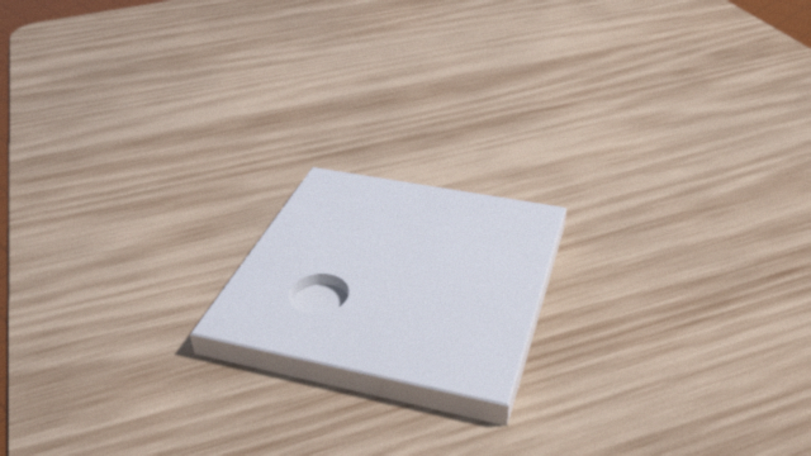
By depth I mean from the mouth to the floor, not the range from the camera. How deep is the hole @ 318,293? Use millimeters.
4
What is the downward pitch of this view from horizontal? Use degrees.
38
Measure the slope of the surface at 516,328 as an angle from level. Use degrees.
0
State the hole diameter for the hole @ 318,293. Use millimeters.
18
